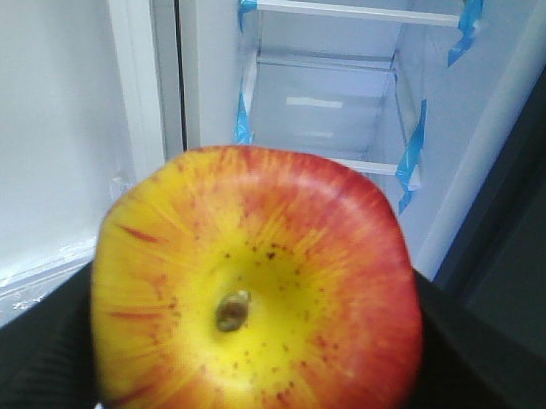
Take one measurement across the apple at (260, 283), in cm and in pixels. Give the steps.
Physical size ~ 5.6 cm
Endpoints: (91, 283), (412, 283)
Size in the image = 412 - 91 = 321 px
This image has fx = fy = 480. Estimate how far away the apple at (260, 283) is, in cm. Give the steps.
Depth = focal length * physical size / size in the image = 480 * 5.6 / 321 = 8.4 cm
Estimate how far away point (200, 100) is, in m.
0.510
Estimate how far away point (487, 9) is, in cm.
55.9
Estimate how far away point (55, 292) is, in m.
0.088
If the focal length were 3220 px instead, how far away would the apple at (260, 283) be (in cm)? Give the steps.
Depth = focal length * physical size / size in the image = 3220 * 5.6 / 321 = 56.2 cm
